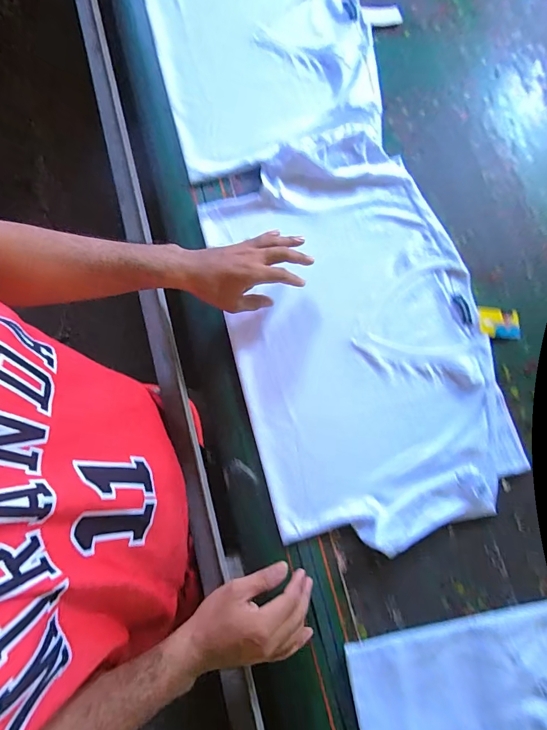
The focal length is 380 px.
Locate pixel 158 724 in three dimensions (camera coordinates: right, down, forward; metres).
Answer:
(-0.405, 1.268, 1.332)

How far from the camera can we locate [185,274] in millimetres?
471

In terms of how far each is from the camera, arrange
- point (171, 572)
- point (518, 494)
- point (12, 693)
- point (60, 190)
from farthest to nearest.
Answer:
point (60, 190)
point (518, 494)
point (171, 572)
point (12, 693)

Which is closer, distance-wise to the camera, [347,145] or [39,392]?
[39,392]

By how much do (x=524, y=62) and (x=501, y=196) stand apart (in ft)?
1.018

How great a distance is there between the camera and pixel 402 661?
47.6 centimetres

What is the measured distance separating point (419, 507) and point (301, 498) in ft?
0.522

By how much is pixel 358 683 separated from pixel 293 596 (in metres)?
0.148

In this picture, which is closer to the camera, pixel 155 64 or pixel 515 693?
pixel 515 693

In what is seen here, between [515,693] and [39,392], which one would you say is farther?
[515,693]

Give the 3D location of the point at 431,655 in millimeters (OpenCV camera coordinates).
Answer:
(199, 365, 475)

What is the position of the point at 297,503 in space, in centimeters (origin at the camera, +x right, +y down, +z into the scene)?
(3.3, 19.3, 52.5)

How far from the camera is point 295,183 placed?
1.994ft

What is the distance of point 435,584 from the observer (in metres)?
0.512

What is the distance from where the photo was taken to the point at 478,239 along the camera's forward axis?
622 millimetres

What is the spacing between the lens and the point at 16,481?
0.231m

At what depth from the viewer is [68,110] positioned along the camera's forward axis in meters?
1.522

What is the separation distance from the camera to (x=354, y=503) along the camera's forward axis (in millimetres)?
518

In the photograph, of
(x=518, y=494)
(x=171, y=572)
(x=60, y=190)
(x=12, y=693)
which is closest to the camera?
(x=12, y=693)

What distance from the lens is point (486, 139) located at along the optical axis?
0.640m

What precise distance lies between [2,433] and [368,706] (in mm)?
528

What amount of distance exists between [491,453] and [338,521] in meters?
0.235

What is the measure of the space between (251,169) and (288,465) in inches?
18.52
